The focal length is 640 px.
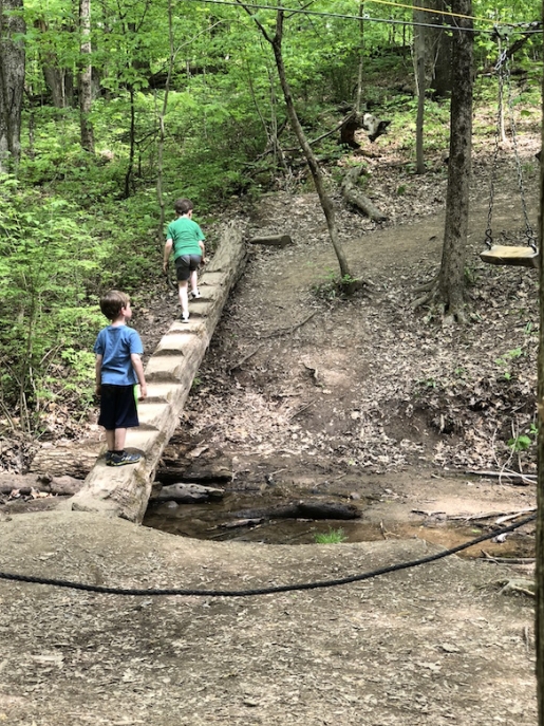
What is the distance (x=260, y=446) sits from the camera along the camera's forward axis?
8.30m

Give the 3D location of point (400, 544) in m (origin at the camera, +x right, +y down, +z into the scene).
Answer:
(1.00, 1.41, 4.96)

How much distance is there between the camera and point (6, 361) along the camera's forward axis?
8.39 m

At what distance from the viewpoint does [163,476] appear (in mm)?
7632

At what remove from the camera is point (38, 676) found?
127 inches

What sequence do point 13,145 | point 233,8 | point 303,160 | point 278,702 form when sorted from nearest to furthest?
point 278,702
point 13,145
point 233,8
point 303,160

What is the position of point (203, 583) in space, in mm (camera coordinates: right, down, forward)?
(-473, 1522, 4415)

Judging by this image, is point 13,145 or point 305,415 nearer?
point 305,415

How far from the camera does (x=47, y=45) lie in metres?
12.5

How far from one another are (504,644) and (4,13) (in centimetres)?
1129

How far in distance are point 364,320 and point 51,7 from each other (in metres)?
8.99

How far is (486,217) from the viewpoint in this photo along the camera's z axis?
12.2m

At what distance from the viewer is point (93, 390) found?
8541mm

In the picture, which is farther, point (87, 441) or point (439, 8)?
point (439, 8)

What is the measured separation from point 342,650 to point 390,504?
3419 mm

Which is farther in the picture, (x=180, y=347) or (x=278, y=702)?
(x=180, y=347)

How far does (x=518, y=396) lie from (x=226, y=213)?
29.8 feet

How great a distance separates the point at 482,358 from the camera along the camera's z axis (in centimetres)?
878

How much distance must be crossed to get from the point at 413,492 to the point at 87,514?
354 cm

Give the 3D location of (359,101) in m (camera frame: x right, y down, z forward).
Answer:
(2.43, -7.22, 17.78)

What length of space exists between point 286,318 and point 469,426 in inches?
150

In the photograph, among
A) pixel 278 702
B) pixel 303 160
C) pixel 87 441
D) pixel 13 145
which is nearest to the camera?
pixel 278 702

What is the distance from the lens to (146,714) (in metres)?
2.93
